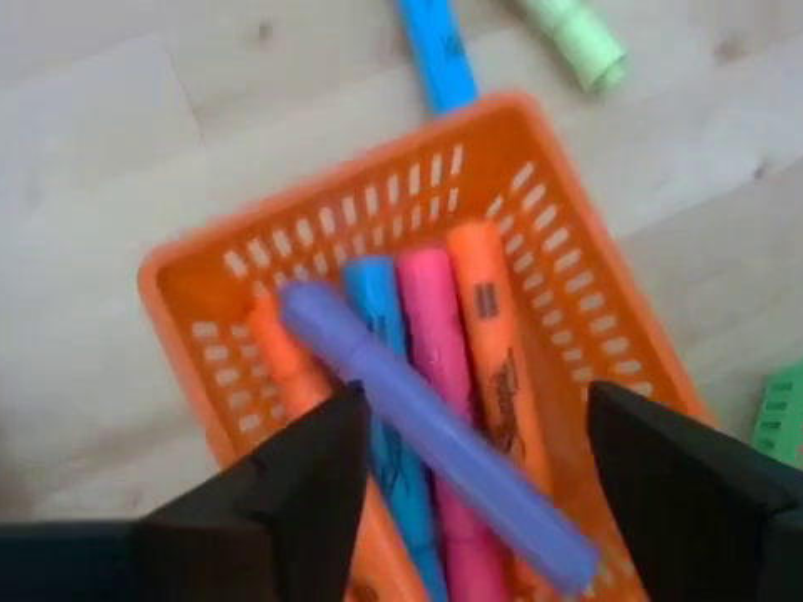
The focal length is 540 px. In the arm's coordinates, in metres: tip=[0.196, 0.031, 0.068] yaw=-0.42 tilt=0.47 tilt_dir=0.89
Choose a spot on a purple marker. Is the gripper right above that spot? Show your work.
Purple marker: pixel (437, 430)
Where the gripper would land: (440, 389)
Offset right in the image: about -0.001 m
Offset up in the image: about -0.010 m
Image right, in the arm's axes = (cos(yaw), sin(yaw)) = (cos(-0.42), sin(-0.42)) = (0.913, -0.408)
Image up, in the arm's axes = (-sin(yaw), cos(yaw)) = (0.408, 0.913)
Move = offset right * image right + offset up * image up = -0.001 * (0.913, -0.408) + (-0.010) * (0.408, 0.913) = (-0.005, -0.009) m
Goal = tip + move = (0.196, 0.031) + (-0.005, -0.009) = (0.191, 0.022) m
Distance to move = sqrt((-0.005)^2 + (-0.009)^2) = 0.010 m
Lined up (within 0.02 m)? 0.010 < 0.02, so yes
